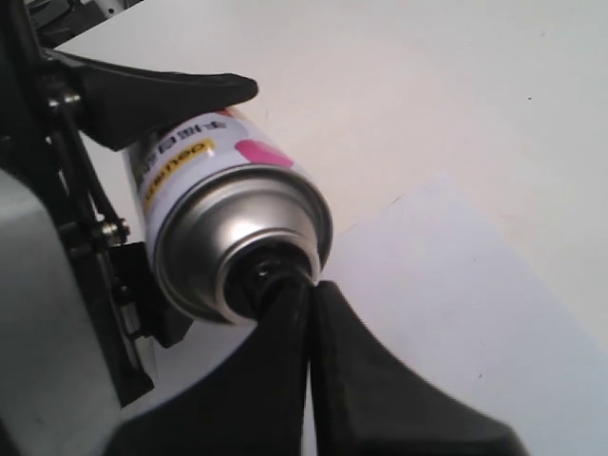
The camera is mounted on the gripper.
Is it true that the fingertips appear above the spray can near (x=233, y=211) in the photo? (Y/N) N
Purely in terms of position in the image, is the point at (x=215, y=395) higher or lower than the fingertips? lower
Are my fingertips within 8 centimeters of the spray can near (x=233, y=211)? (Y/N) Y
